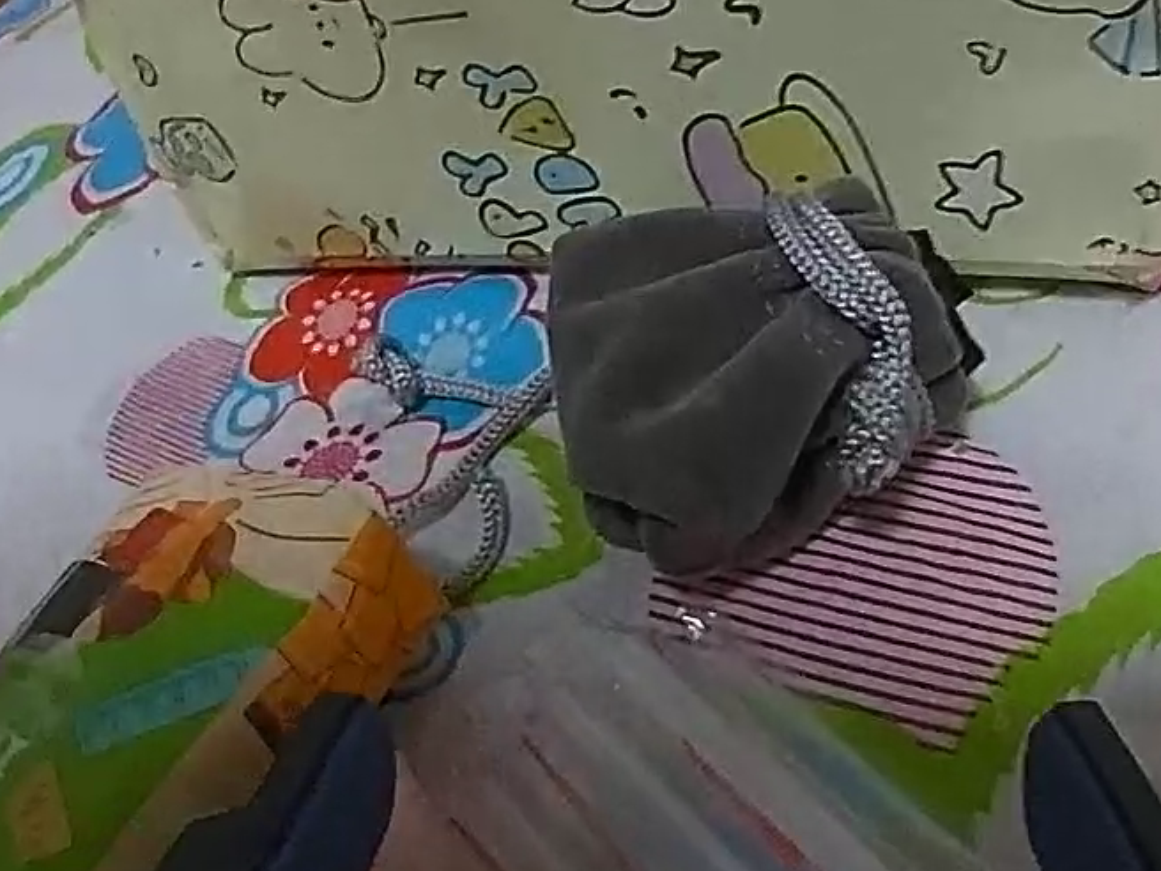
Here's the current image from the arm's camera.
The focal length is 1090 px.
How far from the camera would you say the grey drawstring pouch at (731,360) is? Use a full sentence. -> Relative to the camera, the grey drawstring pouch at (731,360) sits at a depth of 14.0 centimeters.
I'm curious how wide the grey drawstring pouch at (731,360) is. Use a full sentence. -> A grasp on the grey drawstring pouch at (731,360) requires a jaw opening of about 5.5 centimeters.
